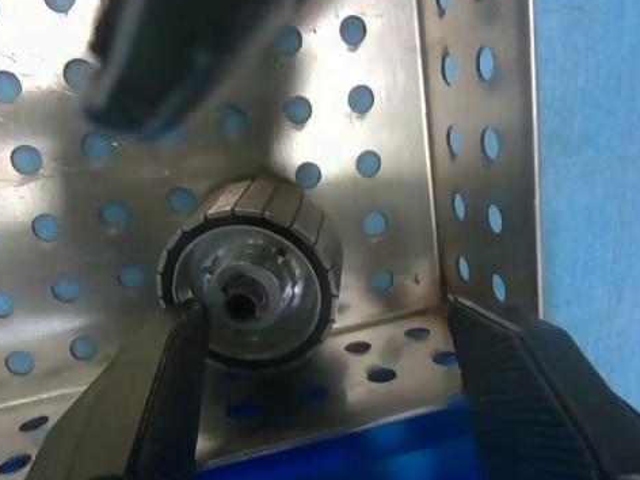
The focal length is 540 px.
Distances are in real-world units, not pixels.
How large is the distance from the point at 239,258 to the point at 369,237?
39 mm

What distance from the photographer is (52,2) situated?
108 millimetres

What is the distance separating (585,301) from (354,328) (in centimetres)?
6.0

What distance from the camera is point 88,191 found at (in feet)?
0.385

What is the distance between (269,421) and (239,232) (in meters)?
0.039

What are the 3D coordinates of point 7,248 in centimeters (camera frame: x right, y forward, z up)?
(-7.2, 11.6, -0.2)

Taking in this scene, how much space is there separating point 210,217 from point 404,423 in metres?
0.056

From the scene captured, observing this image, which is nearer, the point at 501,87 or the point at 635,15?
the point at 501,87

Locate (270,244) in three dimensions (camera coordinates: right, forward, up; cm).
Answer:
(-1.0, 10.5, -0.1)

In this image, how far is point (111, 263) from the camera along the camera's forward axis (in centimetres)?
12.2

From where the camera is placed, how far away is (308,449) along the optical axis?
0.335ft

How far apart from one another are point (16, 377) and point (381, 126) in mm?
107

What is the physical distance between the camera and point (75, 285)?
121mm

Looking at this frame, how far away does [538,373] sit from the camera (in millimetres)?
75

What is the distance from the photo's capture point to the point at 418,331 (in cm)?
13.4

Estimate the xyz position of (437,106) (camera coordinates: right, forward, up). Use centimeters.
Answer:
(2.7, 12.6, 3.1)

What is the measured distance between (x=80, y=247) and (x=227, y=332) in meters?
0.041

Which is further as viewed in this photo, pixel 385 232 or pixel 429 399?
pixel 385 232

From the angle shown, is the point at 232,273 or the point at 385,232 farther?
the point at 385,232

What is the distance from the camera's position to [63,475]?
2.22 inches

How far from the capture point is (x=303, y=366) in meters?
0.121
